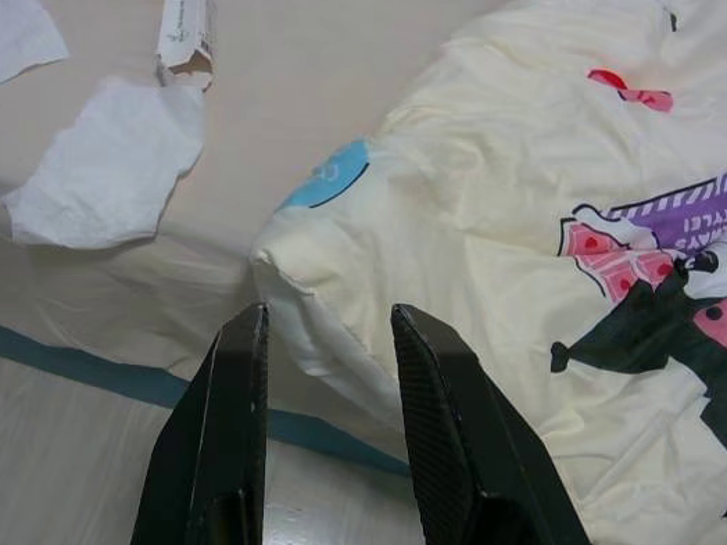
I'd like the real length of the white tissue near [100, 185], please. A rough figure will do. Spell it out.
Sixteen centimetres
distance camera the white tissue near [100, 185]
A rough figure will do. Spell it out.
Forty-one centimetres
